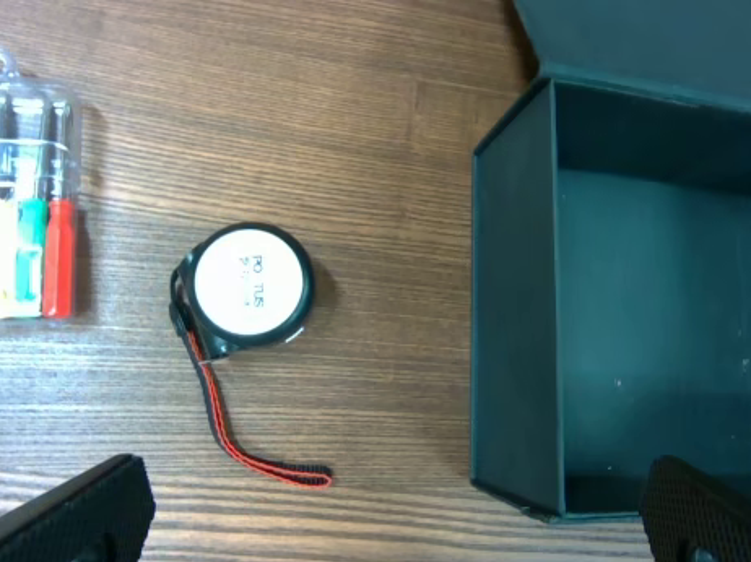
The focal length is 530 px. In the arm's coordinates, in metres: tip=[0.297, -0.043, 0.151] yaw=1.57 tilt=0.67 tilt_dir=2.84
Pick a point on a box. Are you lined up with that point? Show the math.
Box: at (694, 319)
Going straight down, the gripper lands at: (320, 422)
Gap right in the image: about 0.219 m
Gap up in the image: about 0.058 m
Image right, in the arm's axes = (cos(yaw), sin(yaw)) = (cos(1.57), sin(1.57)) = (0.001, 1.000)
Image up, in the arm's axes = (-sin(yaw), cos(yaw)) = (-1.000, 0.001)
Move = gap right * image right + gap up * image up = 0.219 * (0.001, 1.000) + 0.058 * (-1.000, 0.001) = (-0.058, 0.219) m
New position = tip + move = (0.297, -0.043) + (-0.058, 0.219) = (0.239, 0.176) m
Length of the move = sqrt((-0.058)^2 + 0.219^2) = 0.227 m
Lined up (within 0.02 m)? 0.227 >= 0.02, so no
